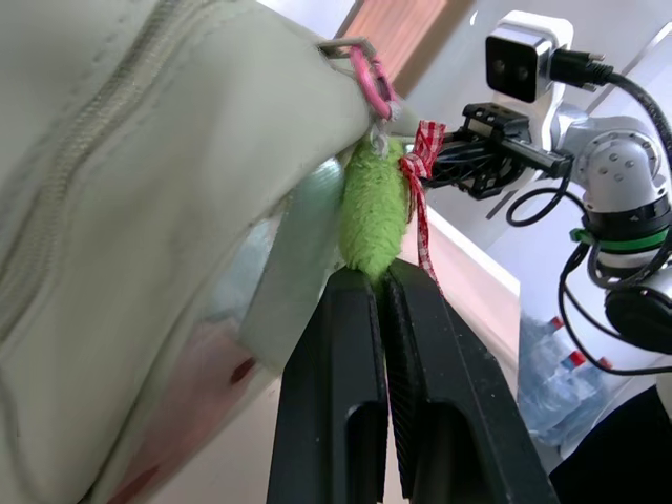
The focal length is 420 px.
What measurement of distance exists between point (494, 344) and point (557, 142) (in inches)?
9.60

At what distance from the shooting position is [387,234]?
9.4cm

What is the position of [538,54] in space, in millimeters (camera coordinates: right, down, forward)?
(122, -122, 251)

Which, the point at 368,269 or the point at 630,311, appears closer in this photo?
the point at 368,269

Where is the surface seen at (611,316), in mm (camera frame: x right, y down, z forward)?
(251, 58, 378)

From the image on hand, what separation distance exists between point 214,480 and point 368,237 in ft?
0.460

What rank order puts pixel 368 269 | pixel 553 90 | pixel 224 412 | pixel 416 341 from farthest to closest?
1. pixel 553 90
2. pixel 224 412
3. pixel 368 269
4. pixel 416 341

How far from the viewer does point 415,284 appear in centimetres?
8.1

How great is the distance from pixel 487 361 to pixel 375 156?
0.059 metres

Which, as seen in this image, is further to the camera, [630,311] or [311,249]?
[630,311]

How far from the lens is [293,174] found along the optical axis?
0.086m

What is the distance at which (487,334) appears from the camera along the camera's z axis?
48.0cm

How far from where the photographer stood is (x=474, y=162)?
27.4 centimetres

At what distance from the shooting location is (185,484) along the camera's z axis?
165mm

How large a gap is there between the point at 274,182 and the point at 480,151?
8.84 inches

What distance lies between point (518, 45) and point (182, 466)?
0.294 m

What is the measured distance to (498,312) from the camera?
561 mm

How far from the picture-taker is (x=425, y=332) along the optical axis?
0.067 m

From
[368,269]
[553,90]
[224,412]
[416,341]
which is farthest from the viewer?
[553,90]

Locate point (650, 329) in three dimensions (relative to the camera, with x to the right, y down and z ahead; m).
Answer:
(0.265, 0.064, 0.350)

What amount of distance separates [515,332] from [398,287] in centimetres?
52.3

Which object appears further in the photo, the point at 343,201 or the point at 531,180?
the point at 531,180

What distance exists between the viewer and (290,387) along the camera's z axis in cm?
6.3
